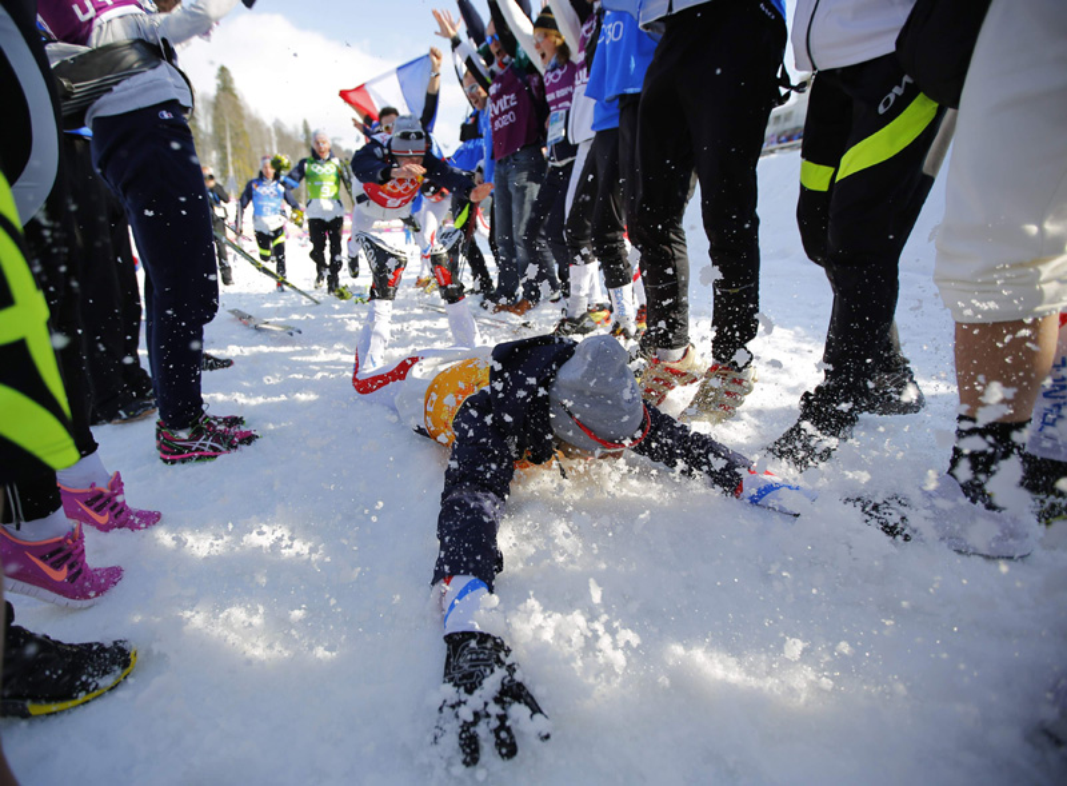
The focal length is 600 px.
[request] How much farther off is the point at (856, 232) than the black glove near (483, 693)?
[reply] The point at (856, 232) sits 335mm further back.
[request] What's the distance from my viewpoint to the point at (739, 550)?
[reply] That's 1124mm.
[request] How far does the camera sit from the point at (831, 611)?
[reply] 983mm.
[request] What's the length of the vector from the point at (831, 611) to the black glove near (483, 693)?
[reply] 579mm or so.
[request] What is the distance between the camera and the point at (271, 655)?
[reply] Around 958mm.
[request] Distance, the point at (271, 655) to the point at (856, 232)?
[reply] It comes to 1320mm.
